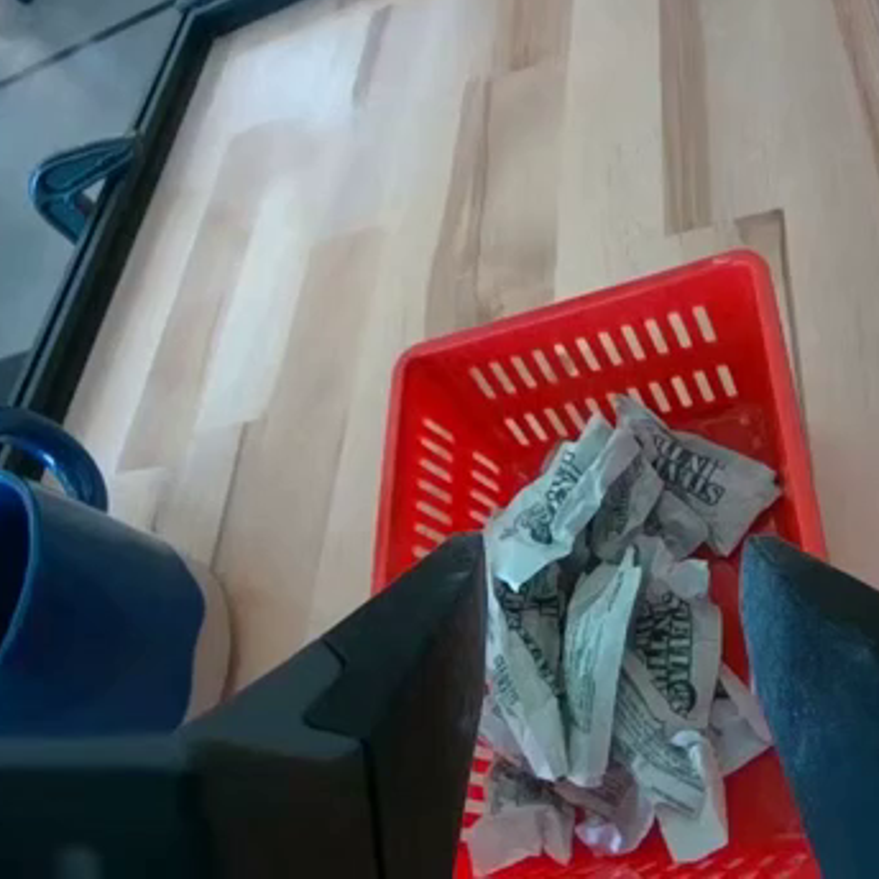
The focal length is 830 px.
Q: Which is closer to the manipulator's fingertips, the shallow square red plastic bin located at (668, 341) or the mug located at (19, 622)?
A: shallow square red plastic bin
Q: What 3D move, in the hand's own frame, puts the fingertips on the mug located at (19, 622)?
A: left 0.154 m, down 0.072 m, forward 0.096 m
